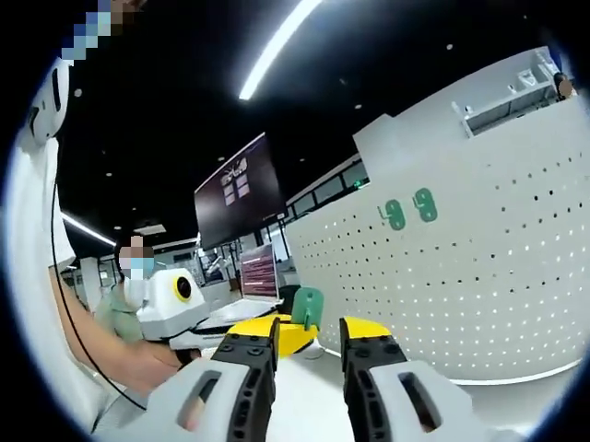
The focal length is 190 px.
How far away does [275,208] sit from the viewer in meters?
0.66

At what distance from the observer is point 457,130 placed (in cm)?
172.3

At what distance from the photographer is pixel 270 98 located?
1947 millimetres

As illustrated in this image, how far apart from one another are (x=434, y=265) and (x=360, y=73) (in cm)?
245.1

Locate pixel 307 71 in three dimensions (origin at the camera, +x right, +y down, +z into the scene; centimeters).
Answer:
(1.1, -171.3, 165.1)

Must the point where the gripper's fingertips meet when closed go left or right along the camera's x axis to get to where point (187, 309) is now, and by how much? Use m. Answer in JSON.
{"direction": "left", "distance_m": 0.128}

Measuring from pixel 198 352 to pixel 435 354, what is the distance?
33.4cm

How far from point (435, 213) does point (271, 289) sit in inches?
26.76

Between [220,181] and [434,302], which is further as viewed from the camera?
[220,181]

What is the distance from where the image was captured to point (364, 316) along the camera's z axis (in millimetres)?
339

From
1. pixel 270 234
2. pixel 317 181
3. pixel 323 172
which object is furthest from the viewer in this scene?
pixel 270 234

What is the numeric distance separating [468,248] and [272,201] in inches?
23.44

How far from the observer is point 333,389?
0.972 feet

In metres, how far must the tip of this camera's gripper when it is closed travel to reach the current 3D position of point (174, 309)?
0.13

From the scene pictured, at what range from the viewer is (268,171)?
2.214ft

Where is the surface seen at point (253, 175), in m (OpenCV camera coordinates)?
(-0.205, -0.197, 0.716)

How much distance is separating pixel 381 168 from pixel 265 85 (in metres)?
2.01

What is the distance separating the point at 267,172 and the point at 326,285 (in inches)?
17.93

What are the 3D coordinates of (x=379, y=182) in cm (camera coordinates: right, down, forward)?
(11.0, -6.6, 27.5)

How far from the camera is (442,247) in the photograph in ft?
0.69

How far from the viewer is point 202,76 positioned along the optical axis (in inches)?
50.85

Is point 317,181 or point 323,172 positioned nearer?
point 323,172

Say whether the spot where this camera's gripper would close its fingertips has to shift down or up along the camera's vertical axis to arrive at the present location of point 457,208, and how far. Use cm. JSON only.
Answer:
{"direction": "up", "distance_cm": 7.7}

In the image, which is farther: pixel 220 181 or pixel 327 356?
pixel 220 181

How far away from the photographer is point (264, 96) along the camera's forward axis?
6.204 ft

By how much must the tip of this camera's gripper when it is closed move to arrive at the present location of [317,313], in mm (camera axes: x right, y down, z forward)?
(-2, 16, 22)

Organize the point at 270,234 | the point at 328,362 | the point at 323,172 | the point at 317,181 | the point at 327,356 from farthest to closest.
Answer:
the point at 270,234 → the point at 317,181 → the point at 323,172 → the point at 327,356 → the point at 328,362
